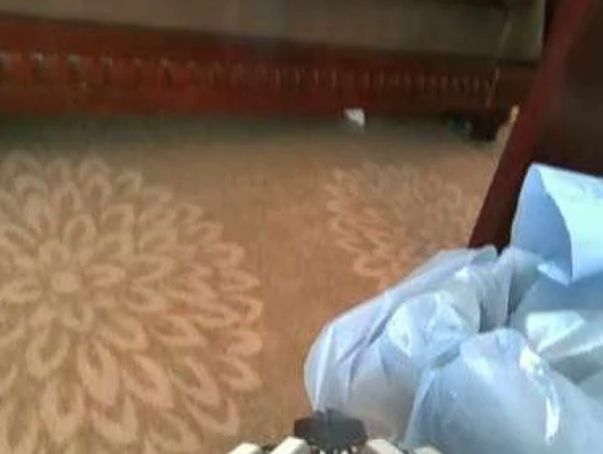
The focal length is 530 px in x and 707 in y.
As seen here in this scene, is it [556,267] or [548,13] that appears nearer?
[556,267]

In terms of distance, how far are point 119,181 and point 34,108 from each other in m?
0.137

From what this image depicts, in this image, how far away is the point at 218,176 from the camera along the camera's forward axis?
827mm

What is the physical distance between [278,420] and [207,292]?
0.528ft

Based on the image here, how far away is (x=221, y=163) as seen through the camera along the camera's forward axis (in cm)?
85.8

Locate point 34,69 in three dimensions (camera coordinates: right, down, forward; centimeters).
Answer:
(-30.6, -13.5, 61.3)

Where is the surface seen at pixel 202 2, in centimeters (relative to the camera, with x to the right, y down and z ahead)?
(-13.2, -22.4, 71.8)

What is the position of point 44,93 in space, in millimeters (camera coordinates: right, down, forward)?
(-303, -118, 629)

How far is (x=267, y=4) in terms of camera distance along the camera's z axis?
78.1cm

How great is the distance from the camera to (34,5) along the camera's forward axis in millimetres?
599

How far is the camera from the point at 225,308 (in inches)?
24.47

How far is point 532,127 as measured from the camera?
632mm

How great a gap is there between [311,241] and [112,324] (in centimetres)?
31.7

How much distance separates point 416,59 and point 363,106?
0.149m

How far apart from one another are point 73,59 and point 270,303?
1.054 feet

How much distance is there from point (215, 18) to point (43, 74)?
0.233m

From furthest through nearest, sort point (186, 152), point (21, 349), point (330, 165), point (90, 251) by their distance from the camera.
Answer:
point (330, 165) → point (186, 152) → point (90, 251) → point (21, 349)

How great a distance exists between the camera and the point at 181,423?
49.0 cm

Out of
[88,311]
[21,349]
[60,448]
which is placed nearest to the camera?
[60,448]

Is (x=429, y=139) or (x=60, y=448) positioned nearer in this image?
(x=60, y=448)

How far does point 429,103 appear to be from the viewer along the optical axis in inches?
43.06

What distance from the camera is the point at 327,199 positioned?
88.5 centimetres

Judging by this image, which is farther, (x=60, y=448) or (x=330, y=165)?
(x=330, y=165)
